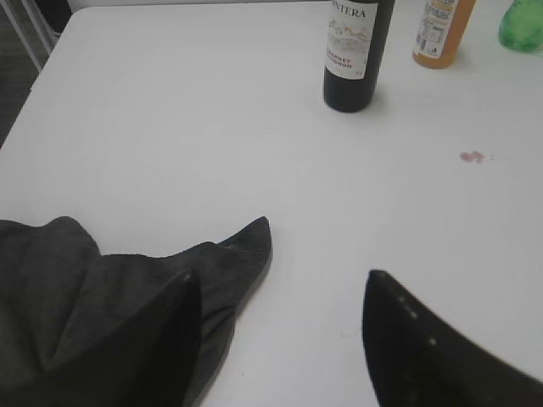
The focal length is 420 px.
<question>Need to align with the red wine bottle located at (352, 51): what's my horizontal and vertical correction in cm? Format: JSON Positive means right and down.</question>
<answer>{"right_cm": 6.9, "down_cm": -5.9}</answer>
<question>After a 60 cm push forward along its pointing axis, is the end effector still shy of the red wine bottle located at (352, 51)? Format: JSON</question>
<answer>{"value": false}</answer>
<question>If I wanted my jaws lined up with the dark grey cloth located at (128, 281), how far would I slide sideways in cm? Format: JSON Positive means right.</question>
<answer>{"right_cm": -10.8}</answer>
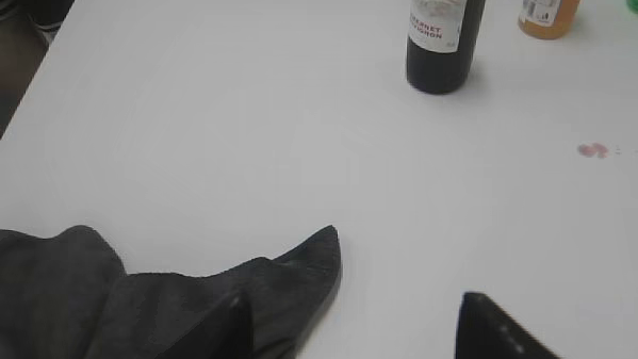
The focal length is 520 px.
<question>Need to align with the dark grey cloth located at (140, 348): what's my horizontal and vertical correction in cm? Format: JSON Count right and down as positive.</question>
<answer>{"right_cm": -11.7, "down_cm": 11.1}</answer>
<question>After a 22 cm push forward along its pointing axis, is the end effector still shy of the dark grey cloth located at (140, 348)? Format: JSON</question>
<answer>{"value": false}</answer>
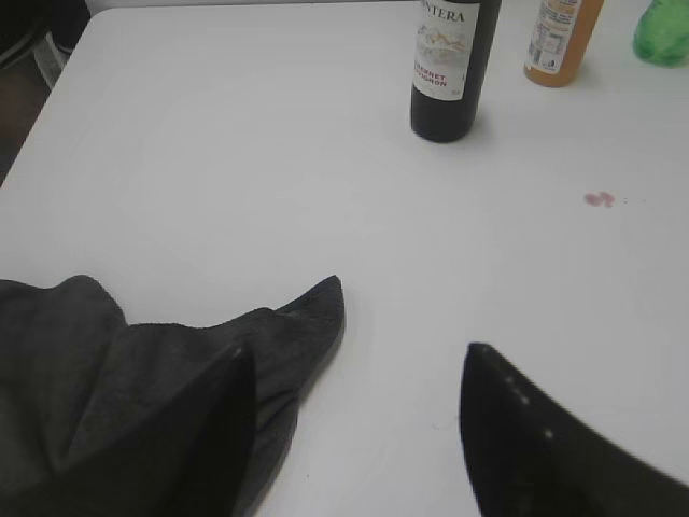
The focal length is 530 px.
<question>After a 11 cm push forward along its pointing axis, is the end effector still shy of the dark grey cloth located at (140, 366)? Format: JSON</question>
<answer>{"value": true}</answer>
